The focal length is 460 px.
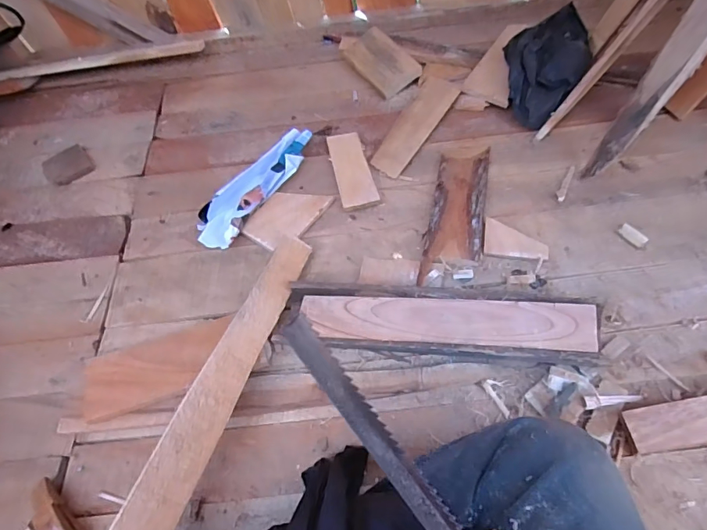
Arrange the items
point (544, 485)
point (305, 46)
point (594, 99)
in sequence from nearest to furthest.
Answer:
point (544, 485), point (594, 99), point (305, 46)

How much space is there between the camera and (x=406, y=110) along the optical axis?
88.8cm

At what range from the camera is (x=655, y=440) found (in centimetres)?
51.3

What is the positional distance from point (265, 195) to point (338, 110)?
0.268m

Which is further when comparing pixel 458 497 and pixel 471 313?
pixel 471 313

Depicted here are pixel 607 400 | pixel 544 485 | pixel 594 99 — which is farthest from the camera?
pixel 594 99

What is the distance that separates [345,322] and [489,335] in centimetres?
19.0

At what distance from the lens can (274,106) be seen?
0.959m

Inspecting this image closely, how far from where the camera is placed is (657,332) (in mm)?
604

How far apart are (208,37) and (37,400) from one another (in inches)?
31.26

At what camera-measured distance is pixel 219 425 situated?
56.5cm

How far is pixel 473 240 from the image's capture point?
69.8cm

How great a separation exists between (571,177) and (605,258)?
0.558ft

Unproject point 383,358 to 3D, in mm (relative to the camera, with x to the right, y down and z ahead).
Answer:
(44, 130, 642)

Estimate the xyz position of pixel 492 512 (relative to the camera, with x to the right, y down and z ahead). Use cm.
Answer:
(11.2, 19.9, 36.5)

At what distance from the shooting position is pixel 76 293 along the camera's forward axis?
0.764 metres

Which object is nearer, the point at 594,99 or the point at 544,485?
the point at 544,485

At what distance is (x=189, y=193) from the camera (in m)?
0.852

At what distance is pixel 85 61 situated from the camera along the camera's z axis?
104.3cm

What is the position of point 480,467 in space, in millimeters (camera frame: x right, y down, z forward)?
(110, 174, 393)

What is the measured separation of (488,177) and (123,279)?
0.631 meters

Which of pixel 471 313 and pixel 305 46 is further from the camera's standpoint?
pixel 305 46

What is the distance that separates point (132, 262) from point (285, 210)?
26.6 centimetres
